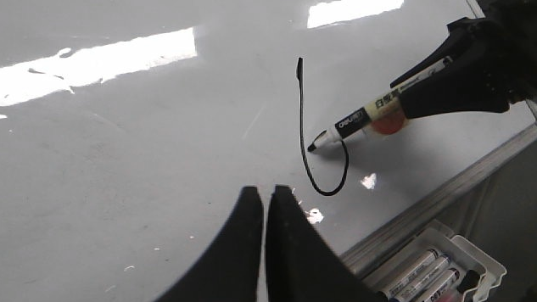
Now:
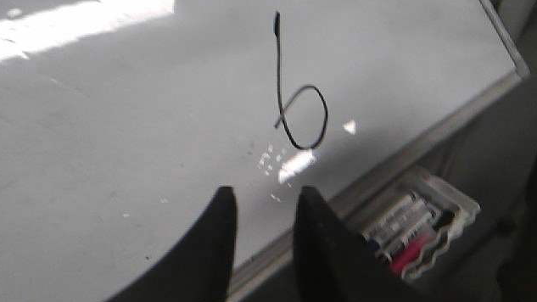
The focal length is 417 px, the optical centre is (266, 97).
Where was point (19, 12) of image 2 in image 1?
[69, 51]
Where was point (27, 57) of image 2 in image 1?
[74, 92]
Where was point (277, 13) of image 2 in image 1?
[300, 58]
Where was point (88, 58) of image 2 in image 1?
[125, 95]
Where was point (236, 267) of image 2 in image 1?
out of view
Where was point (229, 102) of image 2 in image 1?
[253, 142]
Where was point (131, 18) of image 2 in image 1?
[166, 60]
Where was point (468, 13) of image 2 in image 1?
hidden
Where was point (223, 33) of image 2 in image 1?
[250, 77]
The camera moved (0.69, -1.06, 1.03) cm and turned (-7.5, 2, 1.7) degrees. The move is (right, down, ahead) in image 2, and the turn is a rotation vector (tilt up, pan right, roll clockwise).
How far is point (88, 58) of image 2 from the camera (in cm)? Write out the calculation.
Match in image 1: (125, 95)
Lens distortion: small
Without the rotation = (125, 95) rotated by (7.5, -2, -1.7) degrees = (106, 44)
Shift in x = 106 - 88 = 18 px
Pixels from centre = 106 - 266 = -160 px
Depth = (focal length × move right - pixels from centre × move ahead) / shift = (417 × 0.69 - (-160) × 1.03) / 18 = (287.73 - (-164.8)) / 18 = 452.53 / 18 = 25.1 cm
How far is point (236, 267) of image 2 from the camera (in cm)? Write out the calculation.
Match in image 1: out of view, so can't triangulate
Estimated depth ≈ 27.4 cm
